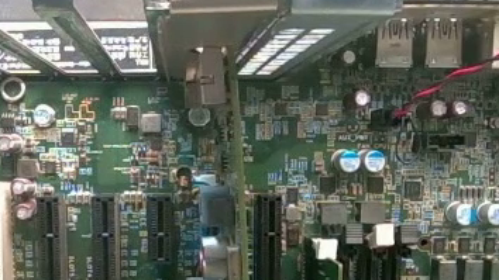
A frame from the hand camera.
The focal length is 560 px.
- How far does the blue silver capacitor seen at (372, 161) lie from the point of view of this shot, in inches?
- Approximately 8.1 inches.
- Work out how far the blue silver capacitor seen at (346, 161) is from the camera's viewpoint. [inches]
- Around 8.1 inches.
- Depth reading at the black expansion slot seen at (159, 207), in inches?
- That's 8.3 inches.
